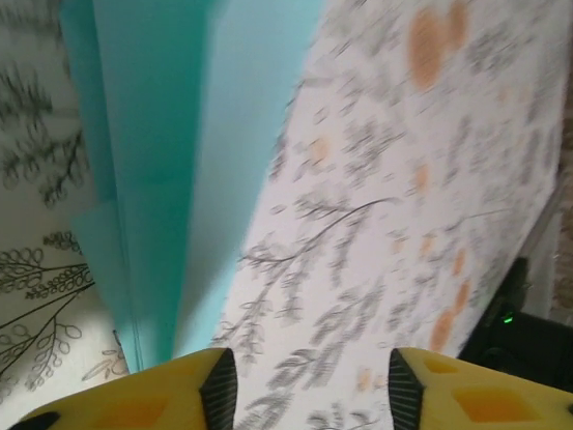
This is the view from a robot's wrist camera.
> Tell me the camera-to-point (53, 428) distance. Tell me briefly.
Point (53, 428) sits about 61 mm away.
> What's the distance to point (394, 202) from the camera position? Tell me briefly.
The camera is 208 mm from point (394, 202).
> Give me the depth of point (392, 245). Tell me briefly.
214 mm or so.
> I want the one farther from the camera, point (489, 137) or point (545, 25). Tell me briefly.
Point (545, 25) is further away.
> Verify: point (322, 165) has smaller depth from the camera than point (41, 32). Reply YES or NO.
NO
